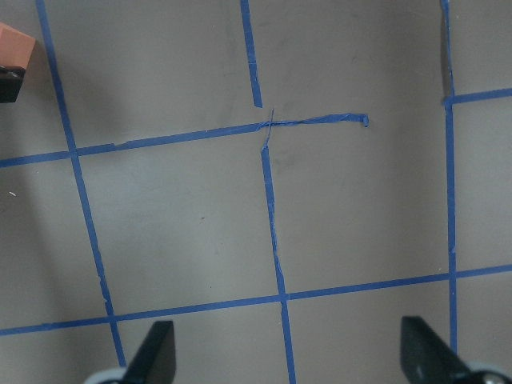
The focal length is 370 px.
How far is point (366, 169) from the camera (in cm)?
48.6
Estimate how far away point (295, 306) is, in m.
0.528
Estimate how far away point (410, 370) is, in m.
0.137
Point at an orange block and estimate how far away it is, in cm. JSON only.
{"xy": [17, 44], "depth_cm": 42.1}
